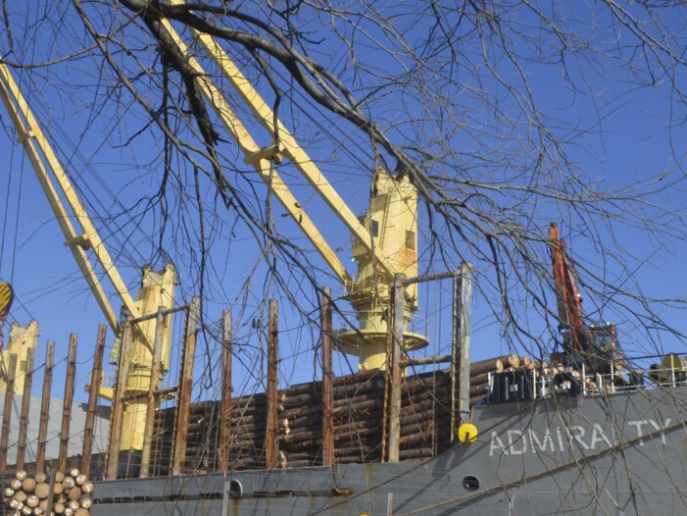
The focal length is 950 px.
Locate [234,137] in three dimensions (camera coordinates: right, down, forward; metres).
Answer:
(-0.44, -0.49, 3.94)

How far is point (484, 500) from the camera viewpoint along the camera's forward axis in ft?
39.6

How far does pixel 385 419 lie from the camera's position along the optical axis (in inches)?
532

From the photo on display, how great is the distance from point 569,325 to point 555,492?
941cm

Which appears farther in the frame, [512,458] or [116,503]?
[116,503]

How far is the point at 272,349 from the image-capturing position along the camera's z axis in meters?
4.26

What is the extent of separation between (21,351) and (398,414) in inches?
792

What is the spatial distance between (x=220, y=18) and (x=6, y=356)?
23.2 metres

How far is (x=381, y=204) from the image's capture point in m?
4.89

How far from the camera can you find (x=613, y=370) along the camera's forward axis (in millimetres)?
3227

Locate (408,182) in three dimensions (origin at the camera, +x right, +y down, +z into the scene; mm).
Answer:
(256, -295, 3724)

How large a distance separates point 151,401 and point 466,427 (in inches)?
229

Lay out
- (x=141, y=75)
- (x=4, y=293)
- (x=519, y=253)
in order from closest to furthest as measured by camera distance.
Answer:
(x=519, y=253) → (x=141, y=75) → (x=4, y=293)

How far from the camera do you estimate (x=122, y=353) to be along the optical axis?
46.0 feet

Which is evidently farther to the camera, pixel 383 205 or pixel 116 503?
pixel 116 503

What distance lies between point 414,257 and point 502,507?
377cm

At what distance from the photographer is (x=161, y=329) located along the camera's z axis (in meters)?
10.1

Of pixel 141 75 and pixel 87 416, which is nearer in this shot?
pixel 141 75

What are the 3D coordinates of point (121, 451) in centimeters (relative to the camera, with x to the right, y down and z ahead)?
(-500, 438, 2185)

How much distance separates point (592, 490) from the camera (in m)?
3.17

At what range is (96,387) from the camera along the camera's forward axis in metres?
18.3

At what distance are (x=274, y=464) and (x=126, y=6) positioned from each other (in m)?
10.3

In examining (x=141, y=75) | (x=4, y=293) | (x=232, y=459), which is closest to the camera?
(x=141, y=75)
